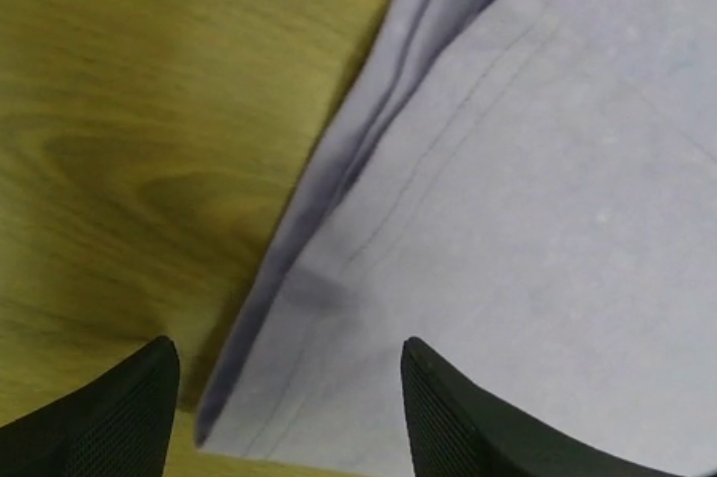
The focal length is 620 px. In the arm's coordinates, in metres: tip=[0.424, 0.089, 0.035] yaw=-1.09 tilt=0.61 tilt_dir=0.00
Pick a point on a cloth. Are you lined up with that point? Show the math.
Cloth: at (582, 202)
Where the gripper would land, going straight down: (268, 323)
Error right in the image ≈ 0.093 m
Error up in the image ≈ 0.027 m
Image right, in the arm's axes = (cos(yaw), sin(yaw)) = (cos(-1.09), sin(-1.09)) = (0.462, -0.887)
Image up, in the arm's axes = (-sin(yaw), cos(yaw)) = (0.887, 0.462)
Move = error right × image right + error up × image up = 0.093 × (0.462, -0.887) + 0.027 × (0.887, 0.462) = (0.067, -0.070) m
Target = tip + move = (0.424, 0.089) + (0.067, -0.070) = (0.491, 0.019) m
Distance to move = √(0.067² + (-0.070)²) = 0.097 m
Lined up (within 0.02 m)? 0.097 ≥ 0.02, so no
